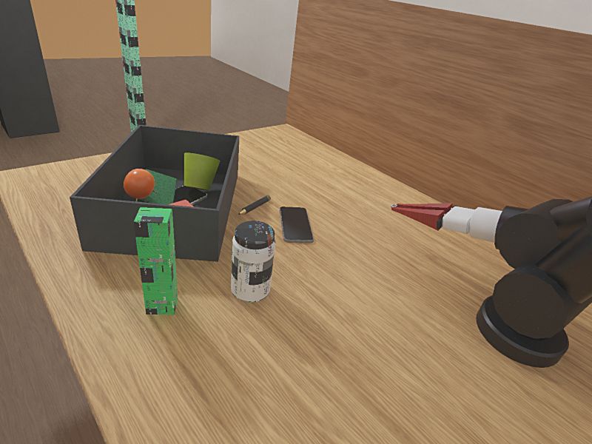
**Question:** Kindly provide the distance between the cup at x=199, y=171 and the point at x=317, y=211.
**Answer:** Looks like 30.7 centimeters.

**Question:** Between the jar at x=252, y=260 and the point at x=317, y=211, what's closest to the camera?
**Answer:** Closer: the jar at x=252, y=260

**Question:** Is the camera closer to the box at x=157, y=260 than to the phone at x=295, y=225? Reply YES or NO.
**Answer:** YES.

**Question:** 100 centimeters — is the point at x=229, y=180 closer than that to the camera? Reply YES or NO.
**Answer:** YES.

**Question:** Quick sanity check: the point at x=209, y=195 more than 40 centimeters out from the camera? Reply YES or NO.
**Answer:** YES.

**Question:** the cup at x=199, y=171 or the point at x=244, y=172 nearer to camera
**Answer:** the cup at x=199, y=171

